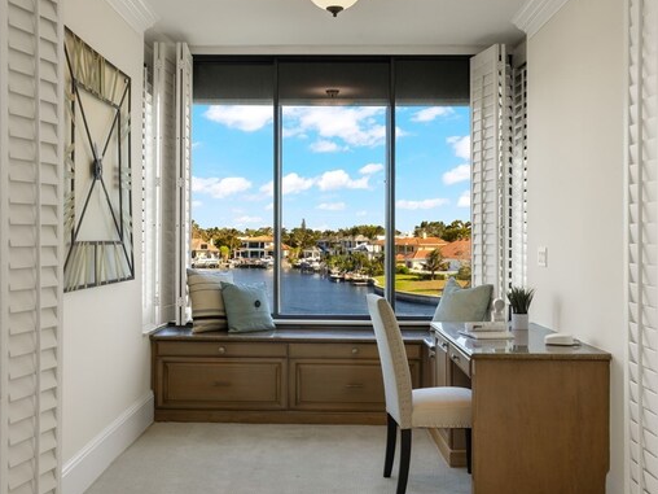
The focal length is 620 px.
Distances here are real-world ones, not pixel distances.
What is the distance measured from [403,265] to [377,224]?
37 cm

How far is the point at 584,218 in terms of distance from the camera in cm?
313

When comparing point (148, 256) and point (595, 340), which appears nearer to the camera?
point (595, 340)

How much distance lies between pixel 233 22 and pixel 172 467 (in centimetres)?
277

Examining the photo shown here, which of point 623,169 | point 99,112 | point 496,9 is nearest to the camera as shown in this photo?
point 623,169

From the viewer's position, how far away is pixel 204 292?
444 cm

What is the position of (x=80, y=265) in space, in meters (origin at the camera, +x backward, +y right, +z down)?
(-3.03, -1.20, 0.09)

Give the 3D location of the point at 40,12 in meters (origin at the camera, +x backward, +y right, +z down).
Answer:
(-2.20, -1.01, -0.83)

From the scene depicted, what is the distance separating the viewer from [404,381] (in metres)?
3.00

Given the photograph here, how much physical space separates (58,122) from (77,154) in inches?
28.8

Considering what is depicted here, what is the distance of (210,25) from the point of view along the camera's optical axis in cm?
415

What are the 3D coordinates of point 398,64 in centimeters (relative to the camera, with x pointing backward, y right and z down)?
(-475, 53, -139)

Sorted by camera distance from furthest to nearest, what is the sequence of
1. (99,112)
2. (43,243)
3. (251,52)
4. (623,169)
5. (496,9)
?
(251,52)
(496,9)
(99,112)
(623,169)
(43,243)

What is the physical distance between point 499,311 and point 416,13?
192 cm

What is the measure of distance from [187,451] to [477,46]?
342 centimetres

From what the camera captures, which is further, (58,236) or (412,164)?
(412,164)

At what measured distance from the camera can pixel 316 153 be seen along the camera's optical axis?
478 cm

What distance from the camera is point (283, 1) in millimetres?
3750

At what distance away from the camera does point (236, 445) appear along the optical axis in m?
3.81

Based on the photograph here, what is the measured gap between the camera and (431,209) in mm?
4754

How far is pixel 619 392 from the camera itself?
273 cm

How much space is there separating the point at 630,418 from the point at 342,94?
123 inches

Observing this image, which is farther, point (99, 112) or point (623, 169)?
point (99, 112)
